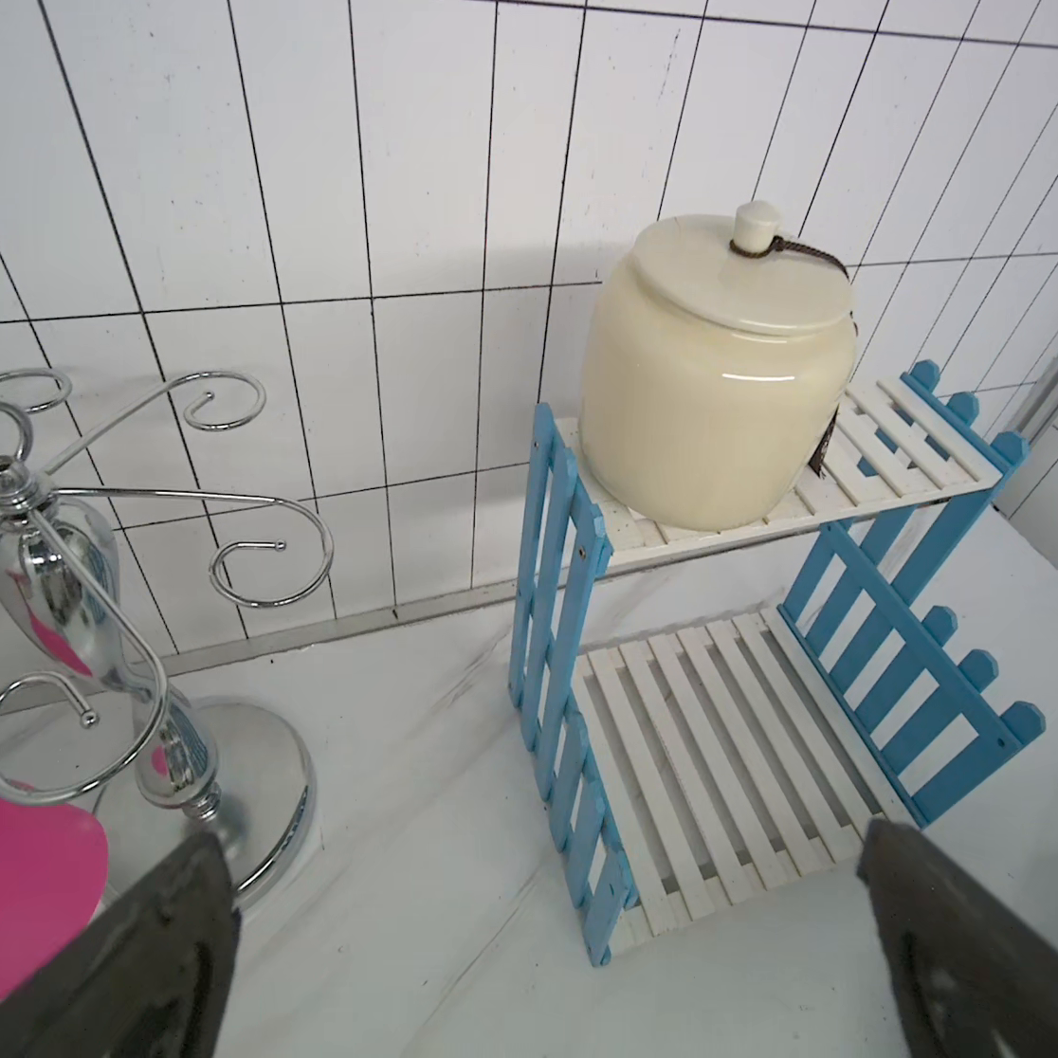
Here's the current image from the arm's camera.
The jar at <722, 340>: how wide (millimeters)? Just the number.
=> 114
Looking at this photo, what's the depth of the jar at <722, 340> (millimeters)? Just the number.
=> 259
